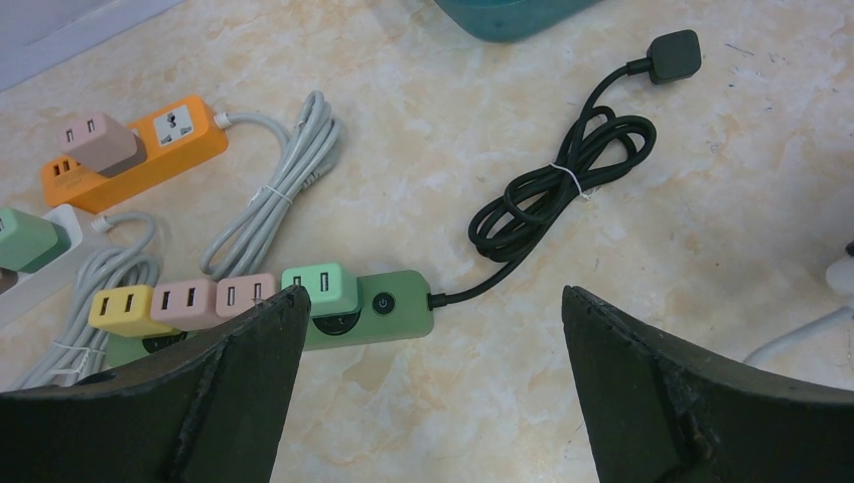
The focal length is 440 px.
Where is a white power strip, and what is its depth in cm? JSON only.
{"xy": [39, 284], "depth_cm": 36.6}
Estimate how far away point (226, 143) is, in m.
0.407
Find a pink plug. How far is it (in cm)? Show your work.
Location: (182, 299)
Edges: (151, 311), (215, 302)
Size in the image = √((215 − 151)² + (311 − 302)²) = 65 px
Physical size ≈ 4.2 cm
Depth = focal length × physical size ÷ size in the image = 440 × 4.2 ÷ 65 = 28.4 cm
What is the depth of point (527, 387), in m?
0.308
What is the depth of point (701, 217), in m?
0.331
